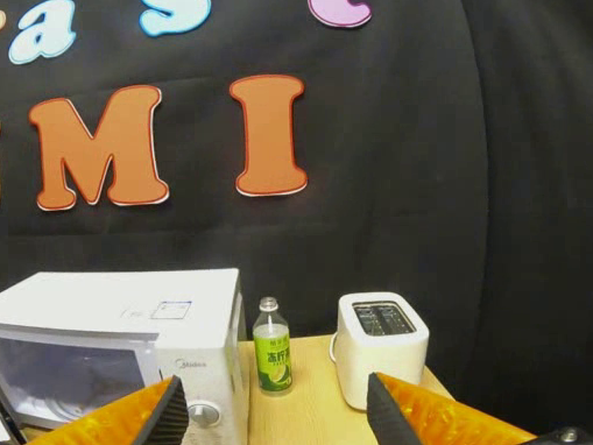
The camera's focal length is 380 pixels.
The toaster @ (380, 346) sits 527 millimeters from the camera.
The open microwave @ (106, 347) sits 394 millimeters from the camera.
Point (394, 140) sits 877 millimeters from the camera.
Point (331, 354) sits 738 millimeters from the camera.
